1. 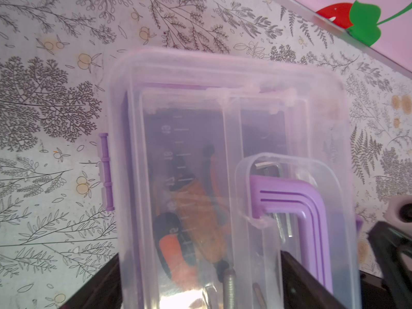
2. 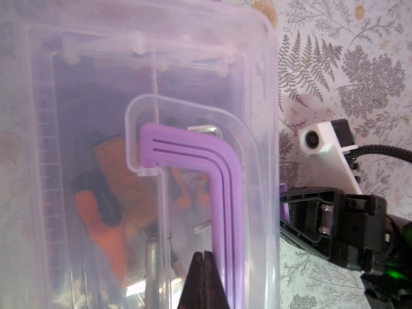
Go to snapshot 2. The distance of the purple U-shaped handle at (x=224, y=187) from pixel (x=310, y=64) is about 261 millimetres.
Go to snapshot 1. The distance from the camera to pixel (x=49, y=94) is 165 millimetres.
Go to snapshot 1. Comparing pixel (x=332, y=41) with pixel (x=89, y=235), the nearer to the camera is pixel (x=89, y=235).
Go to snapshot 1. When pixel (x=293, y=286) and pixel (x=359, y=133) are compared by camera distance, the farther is pixel (x=359, y=133).
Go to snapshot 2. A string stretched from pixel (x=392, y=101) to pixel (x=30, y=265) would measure 554 millimetres.
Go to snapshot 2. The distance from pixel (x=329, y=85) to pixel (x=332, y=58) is 40 millimetres.
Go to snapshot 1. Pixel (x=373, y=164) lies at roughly 327 millimetres from the camera.
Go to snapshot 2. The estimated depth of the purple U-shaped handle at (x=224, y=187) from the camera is 95 millimetres.
